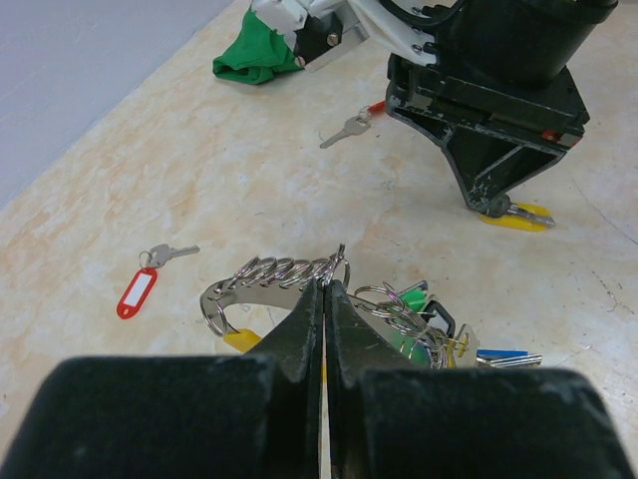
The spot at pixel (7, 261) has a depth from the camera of 416 millimeters.
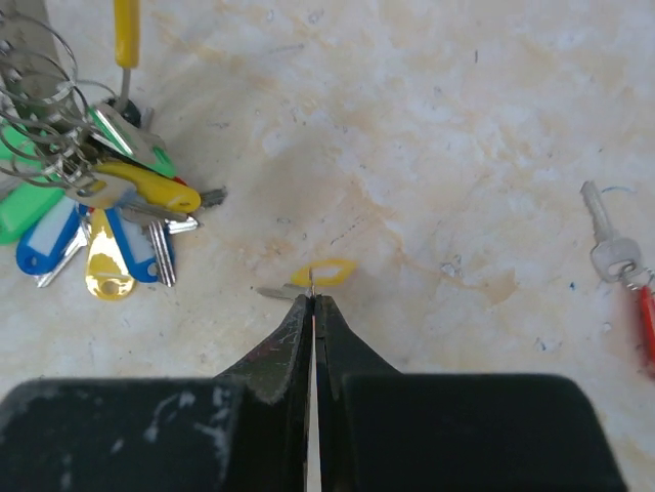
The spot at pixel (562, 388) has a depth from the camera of 34 millimeters.
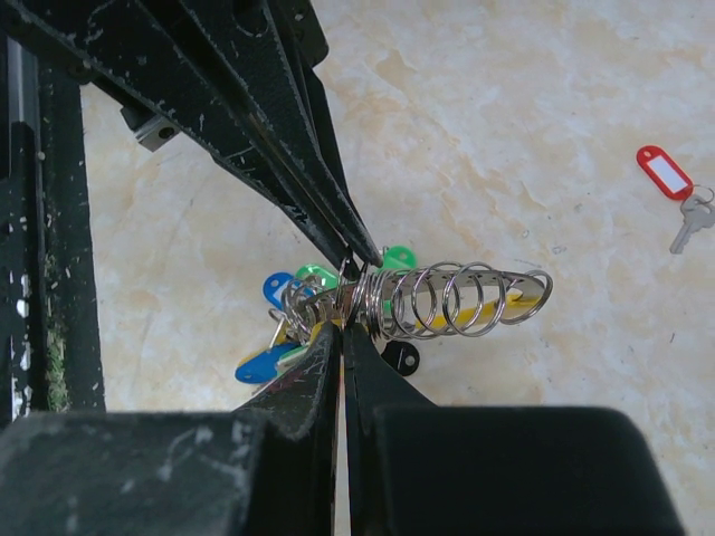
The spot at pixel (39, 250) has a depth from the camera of 303 millimeters.
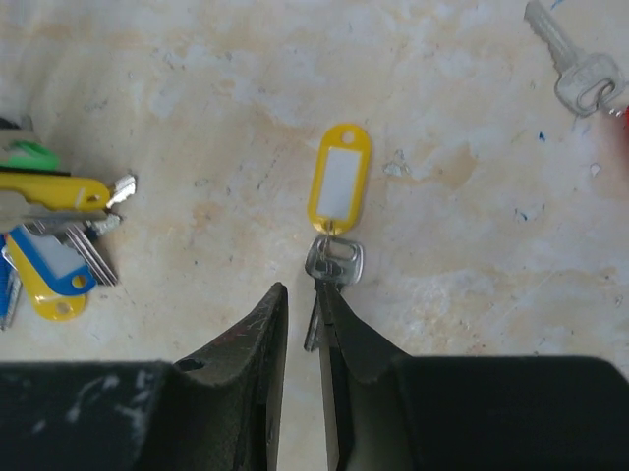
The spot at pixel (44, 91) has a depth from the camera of 179 millimeters.
